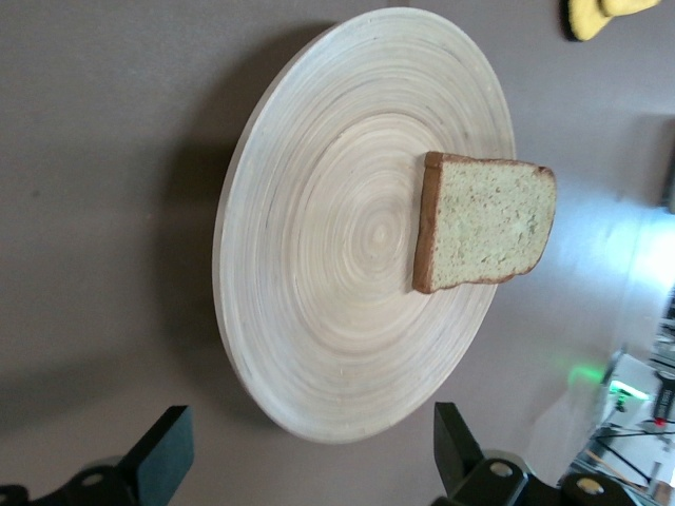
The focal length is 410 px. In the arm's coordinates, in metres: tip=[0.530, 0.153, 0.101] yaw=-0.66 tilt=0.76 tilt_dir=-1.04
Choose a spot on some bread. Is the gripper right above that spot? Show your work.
Bread: at (488, 210)
Going straight down, the gripper lands at: (236, 347)
Error right in the picture ~ 0.239 m
Error up in the picture ~ 0.032 m
Picture right, in the arm's axes = (cos(yaw), sin(yaw)) = (cos(-0.66), sin(-0.66)) = (0.790, -0.613)
Picture up, in the arm's axes = (-sin(yaw), cos(yaw)) = (0.613, 0.790)
Move = error right * picture right + error up * picture up = 0.239 * (0.790, -0.613) + 0.032 * (0.613, 0.790) = (0.208, -0.121) m
Goal = tip + move = (0.530, 0.153) + (0.208, -0.121) = (0.738, 0.032) m
Length of the move = sqrt(0.208**2 + (-0.121)**2) = 0.241 m
Lined up (within 0.02 m)? 0.241 >= 0.02, so no
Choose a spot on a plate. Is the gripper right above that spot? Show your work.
Plate: at (339, 350)
Going straight down, the gripper lands at: (236, 347)
Error right in the picture ~ 0.090 m
Error up in the picture ~ -0.052 m
Picture right, in the arm's axes = (cos(yaw), sin(yaw)) = (cos(-0.66), sin(-0.66)) = (0.790, -0.613)
Picture up, in the arm's axes = (-sin(yaw), cos(yaw)) = (0.613, 0.790)
Move = error right * picture right + error up * picture up = 0.090 * (0.790, -0.613) + (-0.052) * (0.613, 0.790) = (0.039, -0.096) m
Goal = tip + move = (0.530, 0.153) + (0.039, -0.096) = (0.569, 0.057) m
Length of the move = sqrt(0.039**2 + (-0.096)**2) = 0.104 m
Lined up (within 0.02 m)? 0.104 >= 0.02, so no
